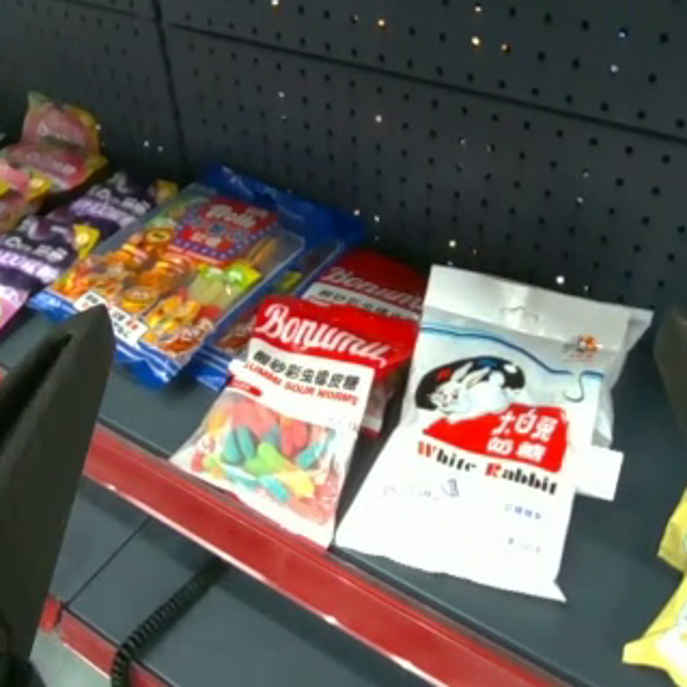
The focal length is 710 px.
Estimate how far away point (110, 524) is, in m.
0.894
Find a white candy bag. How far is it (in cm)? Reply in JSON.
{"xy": [494, 451], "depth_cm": 43.6}
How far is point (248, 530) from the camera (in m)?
0.449
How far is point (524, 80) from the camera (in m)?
0.484
